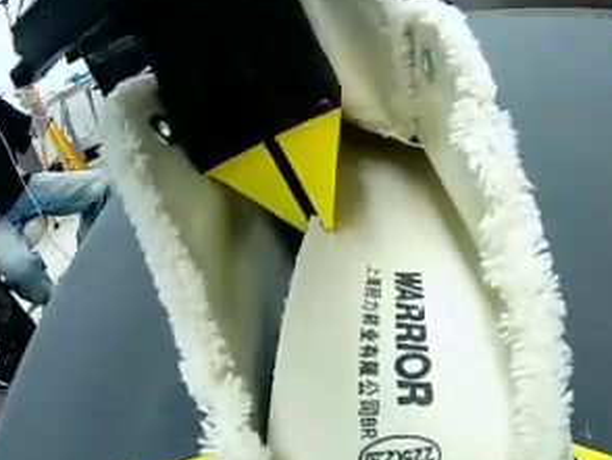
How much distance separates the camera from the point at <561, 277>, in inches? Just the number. 5.7
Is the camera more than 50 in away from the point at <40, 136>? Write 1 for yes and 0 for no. 1
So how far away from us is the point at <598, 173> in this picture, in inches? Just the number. 7.6
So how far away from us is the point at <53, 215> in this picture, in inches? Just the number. 63.9
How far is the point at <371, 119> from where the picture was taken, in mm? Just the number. 137
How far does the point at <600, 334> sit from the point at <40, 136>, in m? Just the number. 3.105
